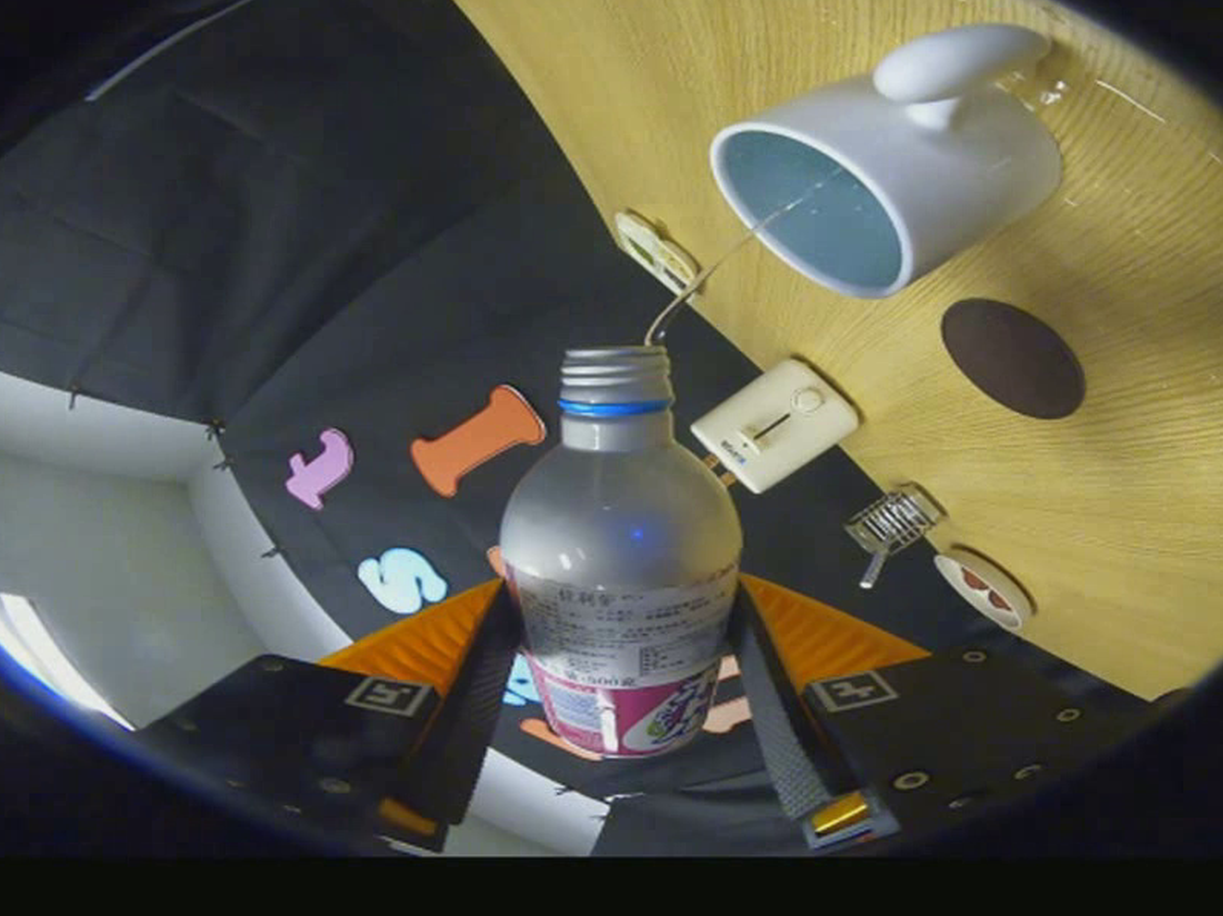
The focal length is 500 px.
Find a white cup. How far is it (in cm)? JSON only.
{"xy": [910, 152], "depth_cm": 7.5}
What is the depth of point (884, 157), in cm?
7.6
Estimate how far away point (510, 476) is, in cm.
82.1
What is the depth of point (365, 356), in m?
0.833
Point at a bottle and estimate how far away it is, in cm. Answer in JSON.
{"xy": [625, 531], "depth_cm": 10.3}
